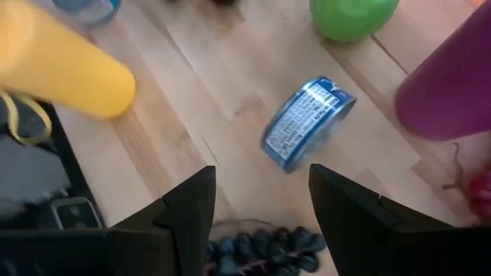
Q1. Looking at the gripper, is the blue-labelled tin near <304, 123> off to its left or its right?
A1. Pretty sure it's right.

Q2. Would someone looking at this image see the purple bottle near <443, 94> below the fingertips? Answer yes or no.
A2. No.

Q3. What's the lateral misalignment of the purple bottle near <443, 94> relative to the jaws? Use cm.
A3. For the purple bottle near <443, 94>: 12.5 cm right.

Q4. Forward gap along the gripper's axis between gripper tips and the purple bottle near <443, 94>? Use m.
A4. 0.071 m ahead.

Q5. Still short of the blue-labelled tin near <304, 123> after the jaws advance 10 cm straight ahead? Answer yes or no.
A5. No.

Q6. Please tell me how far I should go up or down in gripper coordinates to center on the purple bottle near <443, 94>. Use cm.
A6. The gripper should go 2.3 cm up.

